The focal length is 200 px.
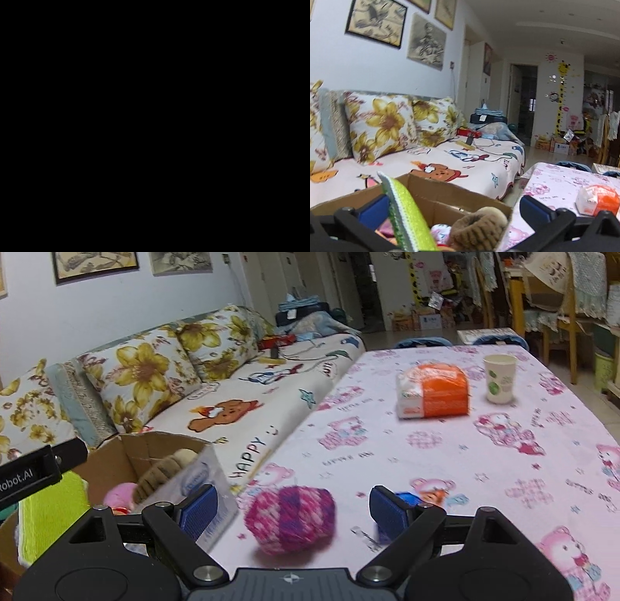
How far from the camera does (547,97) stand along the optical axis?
3761mm

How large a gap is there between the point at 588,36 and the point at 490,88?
2.138 m

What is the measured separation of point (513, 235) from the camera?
338 millimetres

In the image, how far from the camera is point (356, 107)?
0.861 m

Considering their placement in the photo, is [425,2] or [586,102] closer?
[425,2]

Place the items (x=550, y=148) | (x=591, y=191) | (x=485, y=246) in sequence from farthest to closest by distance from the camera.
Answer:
(x=550, y=148), (x=591, y=191), (x=485, y=246)

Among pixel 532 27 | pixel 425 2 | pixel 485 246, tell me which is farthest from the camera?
pixel 532 27

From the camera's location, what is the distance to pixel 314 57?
785 millimetres

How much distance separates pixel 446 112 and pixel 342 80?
2.616 ft

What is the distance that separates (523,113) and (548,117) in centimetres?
87.5

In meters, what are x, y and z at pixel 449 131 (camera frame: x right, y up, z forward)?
(-0.114, -0.039, 1.545)

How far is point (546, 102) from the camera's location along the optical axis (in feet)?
12.383

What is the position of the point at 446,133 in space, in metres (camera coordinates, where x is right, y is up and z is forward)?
(-0.140, -0.057, 1.483)

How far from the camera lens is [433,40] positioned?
175.5 cm

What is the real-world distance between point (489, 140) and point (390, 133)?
1053 millimetres

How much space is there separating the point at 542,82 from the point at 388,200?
4.105 meters

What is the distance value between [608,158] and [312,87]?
281.1cm

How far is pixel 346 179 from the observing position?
2.058 feet

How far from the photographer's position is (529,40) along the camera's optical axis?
10.955ft

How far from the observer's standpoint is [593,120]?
340.3cm

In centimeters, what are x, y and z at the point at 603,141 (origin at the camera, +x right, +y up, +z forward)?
(180.7, -13.2, 213.7)

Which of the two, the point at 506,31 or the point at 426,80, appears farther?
the point at 506,31

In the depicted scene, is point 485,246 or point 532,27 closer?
point 485,246
